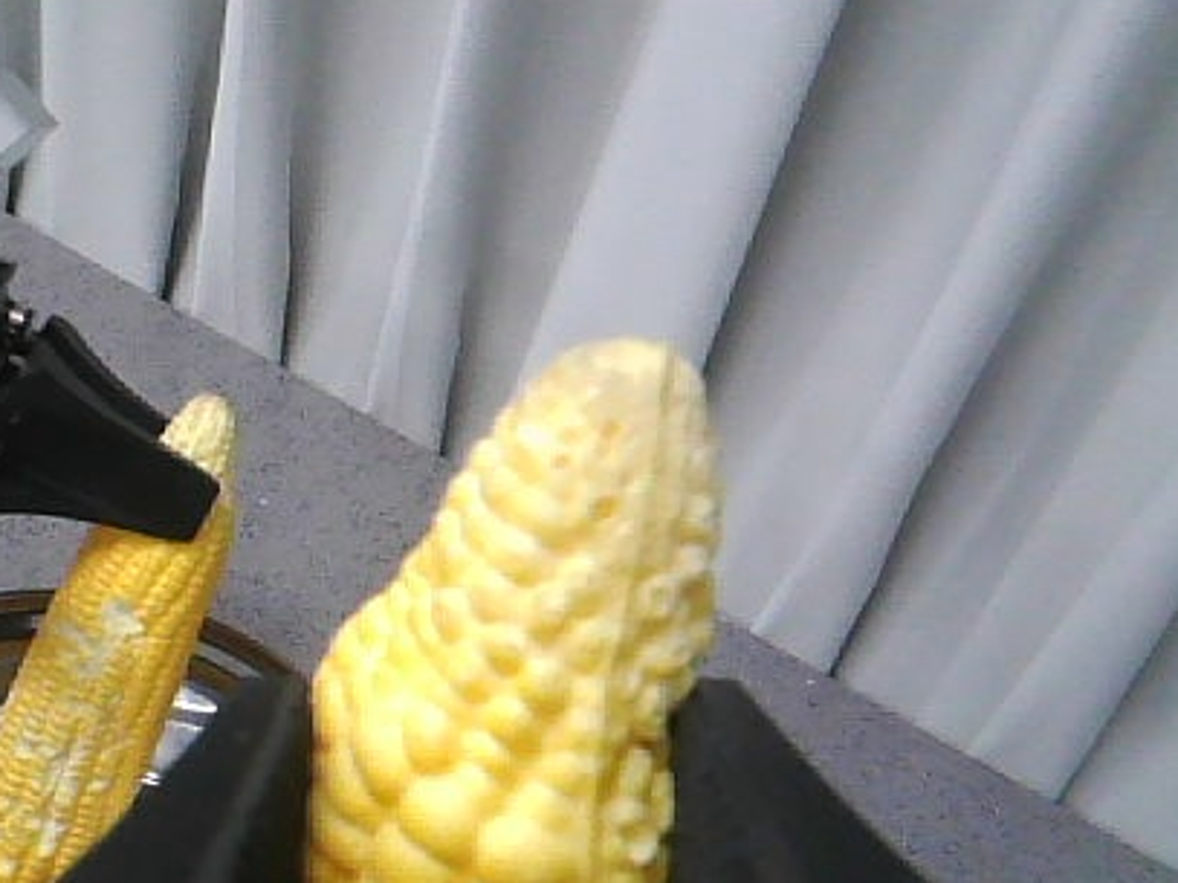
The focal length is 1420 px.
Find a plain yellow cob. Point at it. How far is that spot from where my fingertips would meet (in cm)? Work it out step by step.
Where the fingertips would meet: pixel (491, 784), depth: about 12.0 cm
Plain yellow cob: pixel (99, 676), depth: about 47.7 cm
Forward = object depth - fingertip depth = 47.7 - 12.0 = 35.7 cm
Right of the fingertips: about -13.0 cm
Down from the fingertips: about 5.3 cm
Distance = sqrt(forward^2 + right^2 + down^2) = sqrt(35.7^2 + (-13.0)^2 + 5.3^2) = 38.4 cm
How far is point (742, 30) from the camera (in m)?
0.61
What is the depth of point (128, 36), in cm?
80.2
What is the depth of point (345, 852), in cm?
8.7
